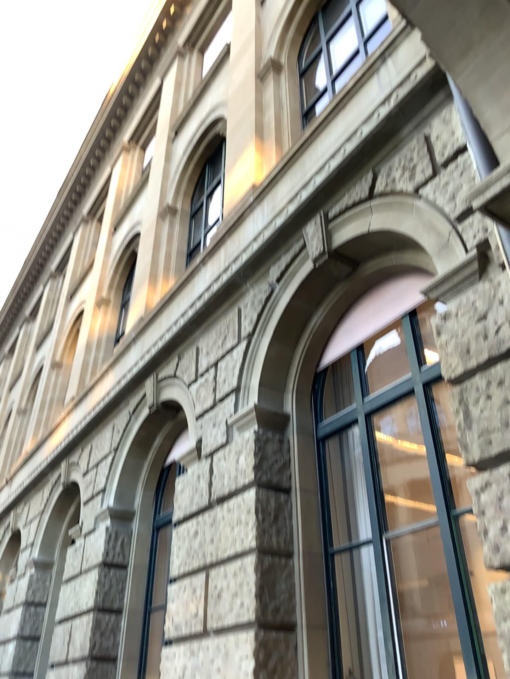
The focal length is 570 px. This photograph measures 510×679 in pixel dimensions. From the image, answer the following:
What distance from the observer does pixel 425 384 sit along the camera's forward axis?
4.01 metres

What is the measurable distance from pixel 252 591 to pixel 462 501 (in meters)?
1.97

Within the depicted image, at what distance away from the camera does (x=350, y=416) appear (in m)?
4.78

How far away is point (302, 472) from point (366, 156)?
270 centimetres

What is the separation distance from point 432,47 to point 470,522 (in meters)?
2.31

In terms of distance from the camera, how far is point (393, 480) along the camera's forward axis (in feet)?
13.9

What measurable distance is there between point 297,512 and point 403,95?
11.0 ft

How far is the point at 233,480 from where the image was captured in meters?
4.93

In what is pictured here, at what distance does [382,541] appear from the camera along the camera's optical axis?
13.4ft

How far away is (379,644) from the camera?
3836 mm

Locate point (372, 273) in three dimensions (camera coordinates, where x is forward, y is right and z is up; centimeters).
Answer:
(481, 100, 51)

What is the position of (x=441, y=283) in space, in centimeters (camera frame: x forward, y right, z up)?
(355, 118, 31)

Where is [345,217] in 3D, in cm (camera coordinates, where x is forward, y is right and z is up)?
(474, 77, 97)

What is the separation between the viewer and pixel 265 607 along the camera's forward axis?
4102mm

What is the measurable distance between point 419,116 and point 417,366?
1859 millimetres

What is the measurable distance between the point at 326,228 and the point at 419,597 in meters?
2.98

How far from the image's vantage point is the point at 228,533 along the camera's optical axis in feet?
15.3

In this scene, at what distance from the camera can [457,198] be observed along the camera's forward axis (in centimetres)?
362
